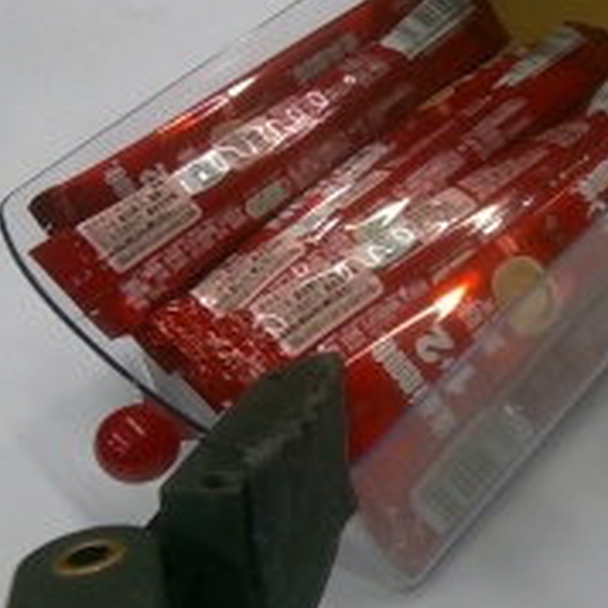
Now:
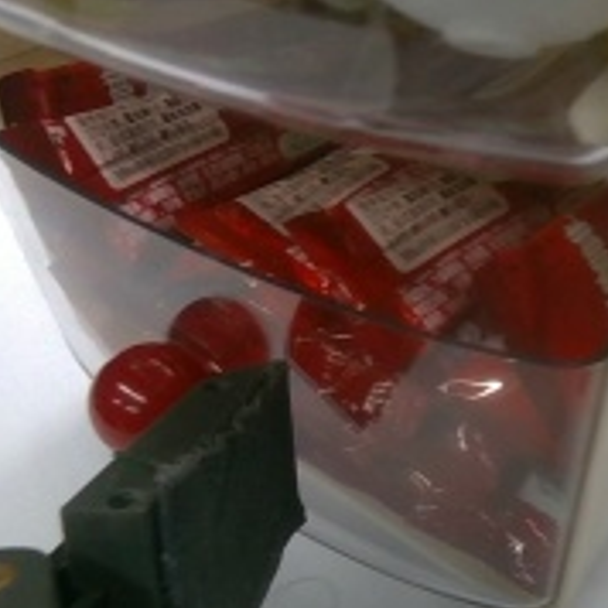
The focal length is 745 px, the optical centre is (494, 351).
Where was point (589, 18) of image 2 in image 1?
out of view
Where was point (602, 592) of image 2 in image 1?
out of view
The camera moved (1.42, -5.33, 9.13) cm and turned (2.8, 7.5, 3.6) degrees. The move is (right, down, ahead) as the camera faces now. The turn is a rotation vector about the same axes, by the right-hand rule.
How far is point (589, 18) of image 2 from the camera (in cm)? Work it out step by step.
Same point in image 1: out of view, so can't triangulate
Depth: about 6.8 cm
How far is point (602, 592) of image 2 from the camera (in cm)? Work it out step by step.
Same point in image 1: out of view, so can't triangulate
Depth: about 15.2 cm
